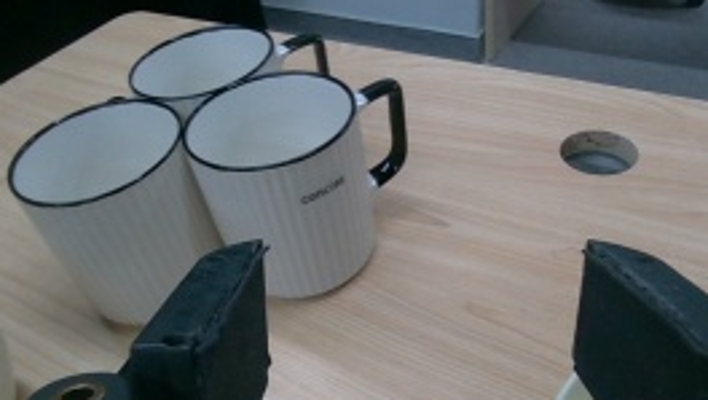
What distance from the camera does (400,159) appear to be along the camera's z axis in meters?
0.36

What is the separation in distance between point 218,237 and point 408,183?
0.432 feet

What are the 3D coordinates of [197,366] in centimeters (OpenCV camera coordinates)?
(-1.8, 1.9, 6.6)

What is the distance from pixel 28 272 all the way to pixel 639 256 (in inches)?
15.09

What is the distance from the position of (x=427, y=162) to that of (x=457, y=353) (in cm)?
15.6

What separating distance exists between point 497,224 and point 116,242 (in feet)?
0.69

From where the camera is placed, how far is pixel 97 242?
27.7 cm

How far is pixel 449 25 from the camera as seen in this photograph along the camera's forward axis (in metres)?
1.65

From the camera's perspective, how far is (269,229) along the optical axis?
0.28 m

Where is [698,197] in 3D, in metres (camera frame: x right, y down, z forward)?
(0.205, -0.002, 0.339)

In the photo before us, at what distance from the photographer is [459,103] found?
45.2cm

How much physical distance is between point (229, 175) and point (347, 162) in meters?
0.06

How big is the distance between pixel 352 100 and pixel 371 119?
161mm

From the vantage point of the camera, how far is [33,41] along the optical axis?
1.48 m

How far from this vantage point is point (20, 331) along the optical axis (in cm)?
33.7

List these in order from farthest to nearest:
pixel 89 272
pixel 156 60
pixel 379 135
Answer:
pixel 379 135 → pixel 156 60 → pixel 89 272

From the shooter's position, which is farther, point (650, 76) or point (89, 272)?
point (650, 76)

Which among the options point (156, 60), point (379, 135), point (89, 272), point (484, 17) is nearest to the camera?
point (89, 272)

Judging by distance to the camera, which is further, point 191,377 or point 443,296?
point 443,296

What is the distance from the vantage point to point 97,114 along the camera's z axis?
32.7 cm

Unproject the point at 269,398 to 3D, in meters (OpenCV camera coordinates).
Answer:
(-0.041, 0.097, 0.279)

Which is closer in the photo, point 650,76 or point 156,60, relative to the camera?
point 156,60

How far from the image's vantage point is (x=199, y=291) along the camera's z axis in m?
0.08
